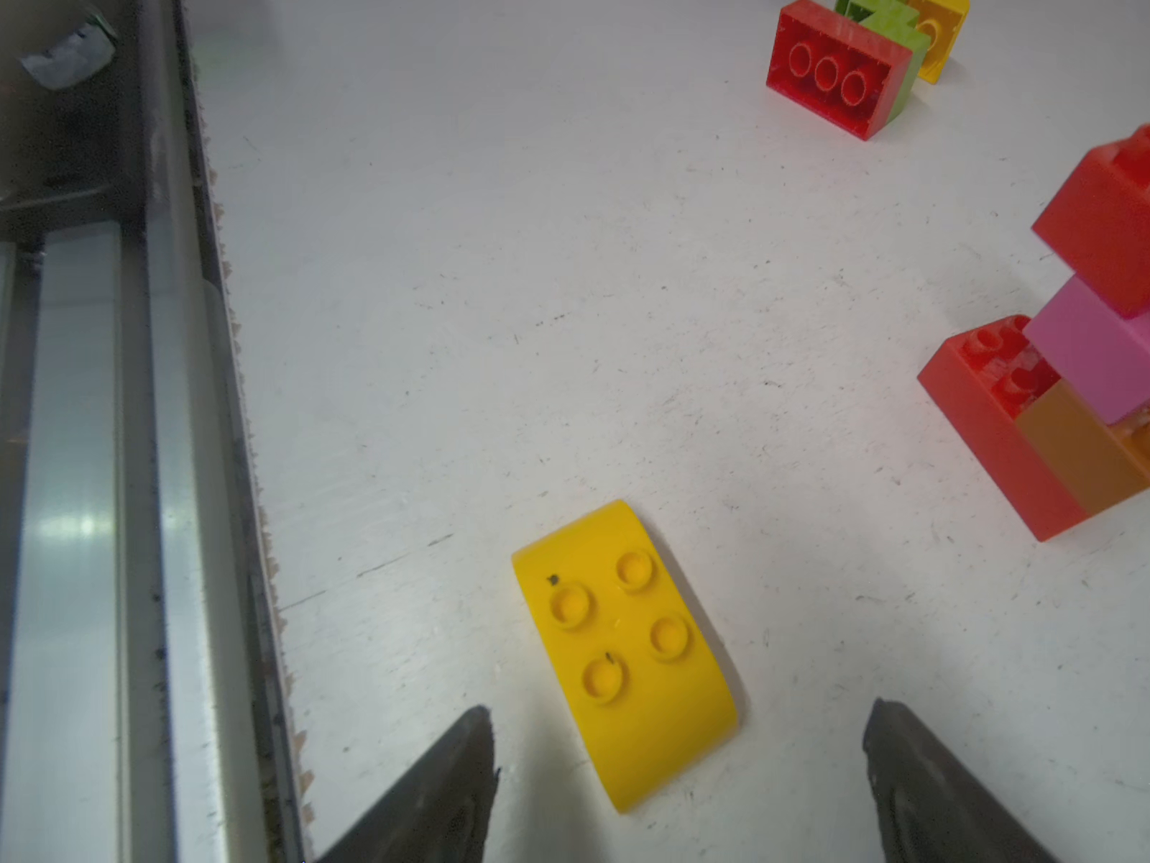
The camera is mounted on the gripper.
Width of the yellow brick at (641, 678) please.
approx. 0.031 m
